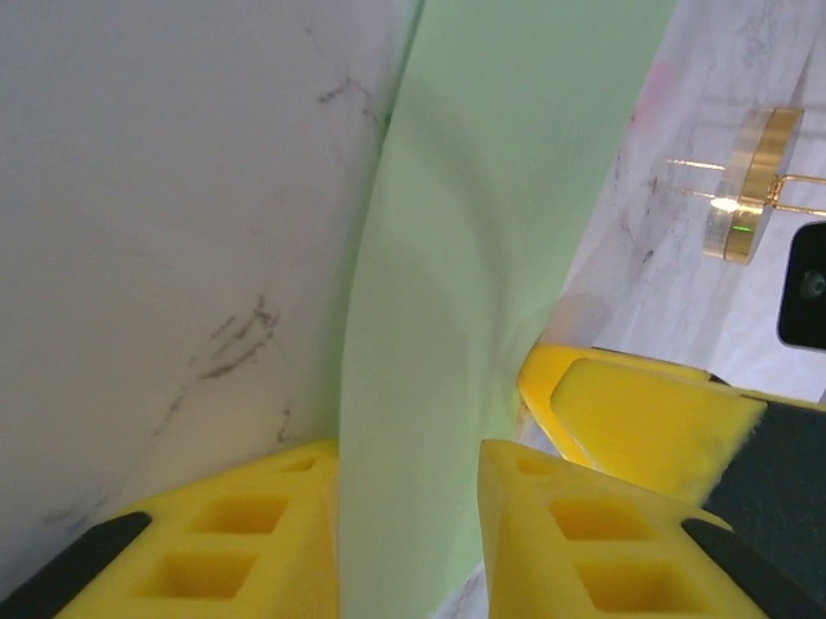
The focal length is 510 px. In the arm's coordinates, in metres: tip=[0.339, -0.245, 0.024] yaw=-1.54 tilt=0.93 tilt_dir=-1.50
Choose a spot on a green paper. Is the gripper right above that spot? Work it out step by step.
Green paper: at (518, 93)
Spot straight below the gripper: (371, 439)
Error right in the picture: about 0.049 m
Error up in the picture: about 0.061 m
Picture right, in the arm's axes = (cos(yaw), sin(yaw)) = (cos(-1.54), sin(-1.54)) = (0.031, -1.000)
Picture up, in the arm's axes = (-sin(yaw), cos(yaw)) = (1.000, 0.031)
Move = error right * picture right + error up * picture up = 0.049 * (0.031, -1.000) + 0.061 * (1.000, 0.031) = (0.063, -0.047) m
Target = tip + move = (0.339, -0.245) + (0.063, -0.047) = (0.402, -0.292) m
Length of the move = sqrt(0.063^2 + (-0.047)^2) = 0.079 m
Lined up (within 0.02 m)? 0.079 >= 0.02, so no
